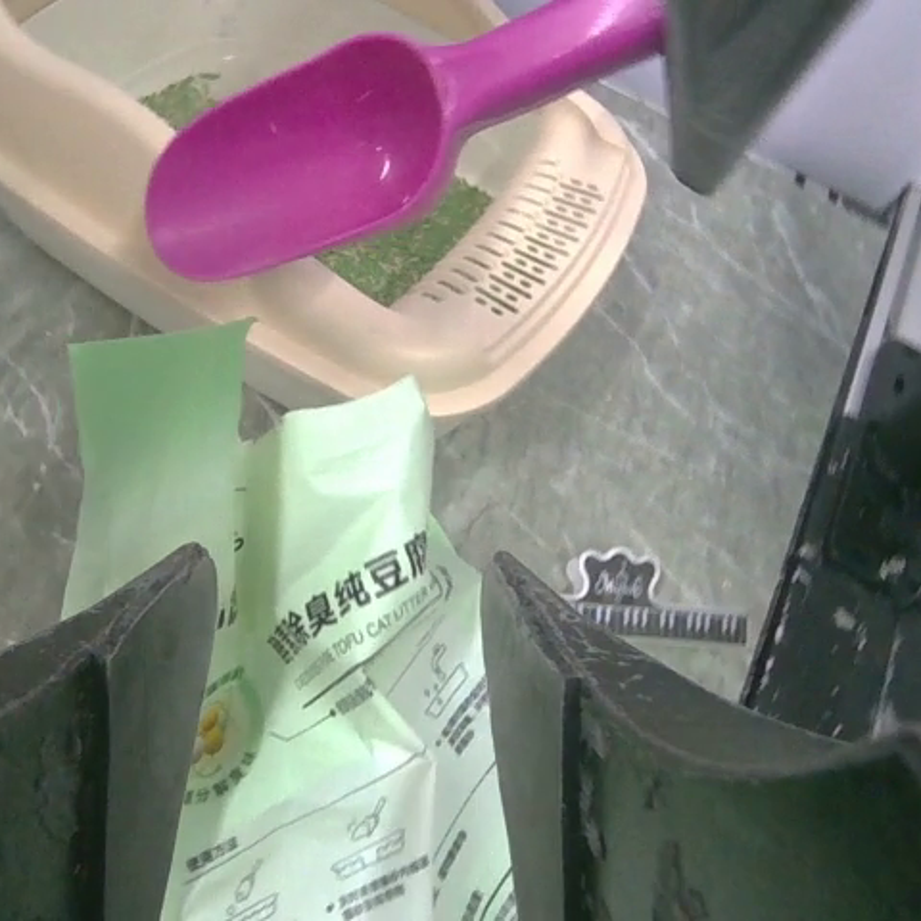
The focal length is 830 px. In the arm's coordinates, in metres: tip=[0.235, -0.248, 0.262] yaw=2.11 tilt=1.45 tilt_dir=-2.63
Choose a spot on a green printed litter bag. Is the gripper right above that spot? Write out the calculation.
Green printed litter bag: pixel (340, 814)
Spot straight below the gripper: (290, 751)
Error right in the picture ≈ 0.016 m
Error up in the picture ≈ -0.021 m
Picture right, in the arm's axes = (cos(yaw), sin(yaw)) = (cos(2.11), sin(2.11)) = (-0.513, 0.858)
Picture up, in the arm's axes = (-sin(yaw), cos(yaw)) = (-0.858, -0.513)
Move = error right × picture right + error up × picture up = 0.016 × (-0.513, 0.858) + (-0.021) × (-0.858, -0.513) = (0.010, 0.025) m
New position = tip + move = (0.235, -0.248) + (0.010, 0.025) = (0.245, -0.223) m
Distance to move = √(0.010² + 0.025²) = 0.027 m
Lined up (within 0.02 m)? 0.027 ≥ 0.02, so no
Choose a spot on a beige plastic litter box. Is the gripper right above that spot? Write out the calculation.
Beige plastic litter box: pixel (47, 75)
Spot straight below the gripper: (290, 751)
Error right in the picture ≈ -0.129 m
Error up in the picture ≈ 0.273 m
Picture right, in the arm's axes = (cos(yaw), sin(yaw)) = (cos(2.11), sin(2.11)) = (-0.513, 0.858)
Picture up, in the arm's axes = (-sin(yaw), cos(yaw)) = (-0.858, -0.513)
Move = error right × picture right + error up × picture up = -0.129 × (-0.513, 0.858) + 0.273 × (-0.858, -0.513) = (-0.168, -0.251) m
New position = tip + move = (0.235, -0.248) + (-0.168, -0.251) = (0.067, -0.499) m
Distance to move = √((-0.168)² + (-0.251)²) = 0.302 m
Lined up (within 0.02 m)? 0.302 ≥ 0.02, so no
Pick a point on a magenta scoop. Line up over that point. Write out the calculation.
Magenta scoop: pixel (313, 164)
Spot straight below the gripper: (290, 751)
Error right in the picture ≈ -0.009 m (measured in the arm's xy plane; from this camera angle, the point appears right of the landing spot)
Error up in the picture ≈ 0.171 m
Picture right, in the arm's axes = (cos(yaw), sin(yaw)) = (cos(2.11), sin(2.11)) = (-0.513, 0.858)
Picture up, in the arm's axes = (-sin(yaw), cos(yaw)) = (-0.858, -0.513)
Move = error right × picture right + error up × picture up = -0.009 × (-0.513, 0.858) + 0.171 × (-0.858, -0.513) = (-0.142, -0.095) m
New position = tip + move = (0.235, -0.248) + (-0.142, -0.095) = (0.093, -0.343) m
Distance to move = √((-0.142)² + (-0.095)²) = 0.171 m
Lined up to begin with (within 0.02 m)? 0.171 ≥ 0.02, so no
